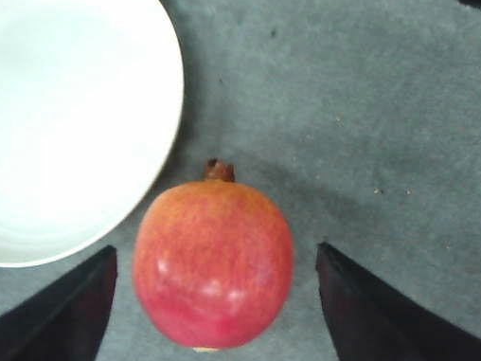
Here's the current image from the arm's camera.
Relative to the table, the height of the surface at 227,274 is 7.3 cm.
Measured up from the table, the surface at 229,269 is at 7.2 cm.
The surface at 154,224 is 6.7 cm above the table.
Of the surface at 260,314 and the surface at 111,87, the surface at 260,314 is higher.
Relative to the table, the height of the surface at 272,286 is 5.9 cm.
